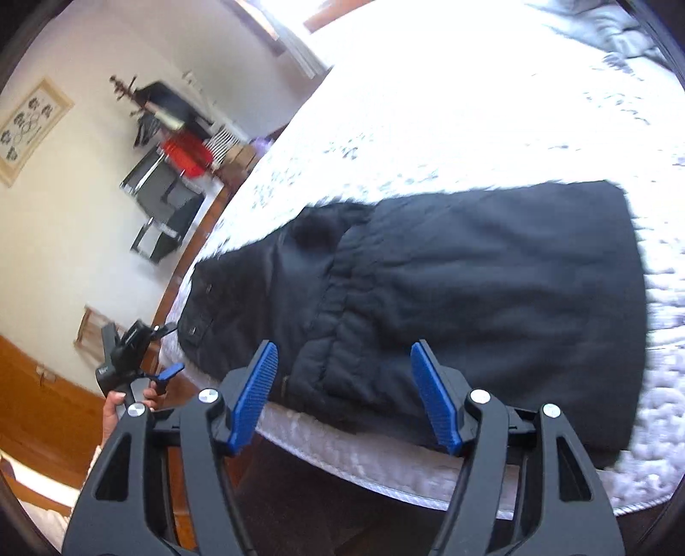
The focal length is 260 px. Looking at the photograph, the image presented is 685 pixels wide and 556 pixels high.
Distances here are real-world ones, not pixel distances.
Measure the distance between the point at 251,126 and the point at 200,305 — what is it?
8.638 feet

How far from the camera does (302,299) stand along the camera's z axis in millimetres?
305

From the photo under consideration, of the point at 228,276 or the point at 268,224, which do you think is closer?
the point at 228,276

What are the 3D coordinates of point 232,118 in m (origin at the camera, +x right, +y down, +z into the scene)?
(-1.189, -1.743, 2.211)

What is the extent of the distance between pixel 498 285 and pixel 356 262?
14.1 cm

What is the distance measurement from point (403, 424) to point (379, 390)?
0.034 metres

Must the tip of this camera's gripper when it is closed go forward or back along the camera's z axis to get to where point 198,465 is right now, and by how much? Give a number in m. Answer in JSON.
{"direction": "back", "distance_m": 0.081}

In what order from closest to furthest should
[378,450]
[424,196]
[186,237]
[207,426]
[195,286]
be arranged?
[207,426]
[378,450]
[424,196]
[195,286]
[186,237]

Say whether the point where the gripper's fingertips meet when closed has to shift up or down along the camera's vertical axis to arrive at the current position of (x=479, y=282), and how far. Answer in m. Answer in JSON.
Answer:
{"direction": "up", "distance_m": 0.036}

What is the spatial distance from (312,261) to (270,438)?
0.242m

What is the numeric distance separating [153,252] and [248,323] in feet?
6.064

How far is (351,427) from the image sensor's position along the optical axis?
0.228 m

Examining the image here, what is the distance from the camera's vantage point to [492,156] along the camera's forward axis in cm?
31.0

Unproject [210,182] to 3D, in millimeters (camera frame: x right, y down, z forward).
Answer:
(-1257, -939, 2115)

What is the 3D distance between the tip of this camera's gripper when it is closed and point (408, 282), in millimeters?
108

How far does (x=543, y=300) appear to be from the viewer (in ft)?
0.476

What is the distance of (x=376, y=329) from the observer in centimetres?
22.2

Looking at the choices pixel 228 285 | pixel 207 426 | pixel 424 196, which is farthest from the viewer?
pixel 228 285

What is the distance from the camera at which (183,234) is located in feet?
5.096

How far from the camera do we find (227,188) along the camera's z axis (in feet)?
7.350

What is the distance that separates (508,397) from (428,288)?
0.345ft

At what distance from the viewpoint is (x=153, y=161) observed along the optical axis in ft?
4.041

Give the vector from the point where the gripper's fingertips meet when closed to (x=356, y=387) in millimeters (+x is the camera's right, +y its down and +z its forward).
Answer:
(9, 51, 78)

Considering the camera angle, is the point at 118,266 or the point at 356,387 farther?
the point at 118,266

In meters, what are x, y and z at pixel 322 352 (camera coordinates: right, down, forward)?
(-0.021, 0.066, 0.241)

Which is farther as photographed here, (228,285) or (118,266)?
(118,266)

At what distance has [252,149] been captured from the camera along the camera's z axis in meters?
2.208
